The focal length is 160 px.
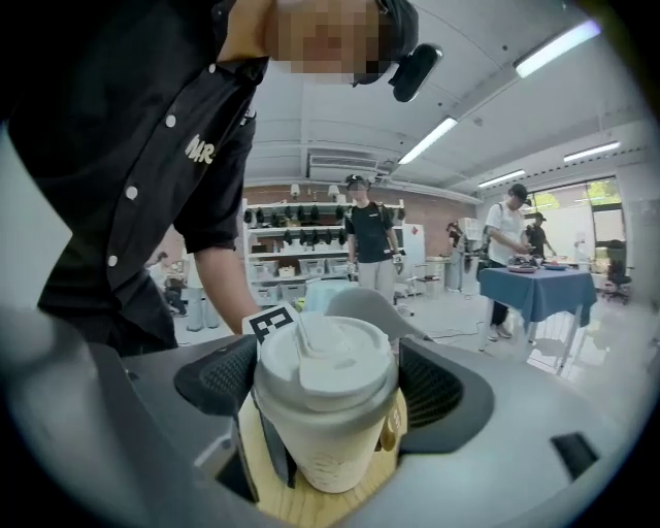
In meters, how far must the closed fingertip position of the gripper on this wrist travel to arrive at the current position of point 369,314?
0.696

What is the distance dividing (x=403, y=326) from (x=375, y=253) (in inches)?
38.08

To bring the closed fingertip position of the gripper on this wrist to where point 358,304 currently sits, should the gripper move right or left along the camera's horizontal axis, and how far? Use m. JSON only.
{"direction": "right", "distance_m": 0.154}

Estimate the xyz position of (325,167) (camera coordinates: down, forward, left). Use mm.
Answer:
(-1807, 2742, 53)

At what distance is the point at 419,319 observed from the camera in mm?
2017

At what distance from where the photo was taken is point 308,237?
2.743 metres

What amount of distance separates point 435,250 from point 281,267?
3.956 metres

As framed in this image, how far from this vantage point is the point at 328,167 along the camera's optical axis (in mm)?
2745

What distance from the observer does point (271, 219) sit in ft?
8.854

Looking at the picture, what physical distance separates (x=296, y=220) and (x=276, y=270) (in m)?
0.995

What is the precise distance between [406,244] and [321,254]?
1.798 metres

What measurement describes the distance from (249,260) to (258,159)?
79.58 inches

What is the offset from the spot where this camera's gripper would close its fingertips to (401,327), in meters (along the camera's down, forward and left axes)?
(0.262, 0.572, -0.359)

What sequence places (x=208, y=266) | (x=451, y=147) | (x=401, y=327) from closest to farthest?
(x=208, y=266) < (x=401, y=327) < (x=451, y=147)

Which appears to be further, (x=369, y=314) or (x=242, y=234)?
(x=242, y=234)

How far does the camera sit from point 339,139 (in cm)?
229.4

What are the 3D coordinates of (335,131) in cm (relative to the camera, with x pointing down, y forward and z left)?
(-209.1, 208.7, -12.1)

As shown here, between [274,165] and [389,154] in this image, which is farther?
[274,165]

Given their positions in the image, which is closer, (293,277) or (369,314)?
(369,314)

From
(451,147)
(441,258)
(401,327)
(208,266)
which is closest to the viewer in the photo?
(208,266)

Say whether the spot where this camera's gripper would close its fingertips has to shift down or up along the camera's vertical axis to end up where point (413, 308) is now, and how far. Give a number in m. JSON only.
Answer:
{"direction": "down", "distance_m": 0.753}

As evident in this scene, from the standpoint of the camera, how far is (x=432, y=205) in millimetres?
3775

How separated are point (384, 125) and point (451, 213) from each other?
3473mm

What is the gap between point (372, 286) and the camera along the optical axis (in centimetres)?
161.3

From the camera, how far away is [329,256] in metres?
2.919

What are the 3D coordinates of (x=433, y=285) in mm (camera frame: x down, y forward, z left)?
(483, 2865, -2178)

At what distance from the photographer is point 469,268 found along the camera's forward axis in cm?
314.0
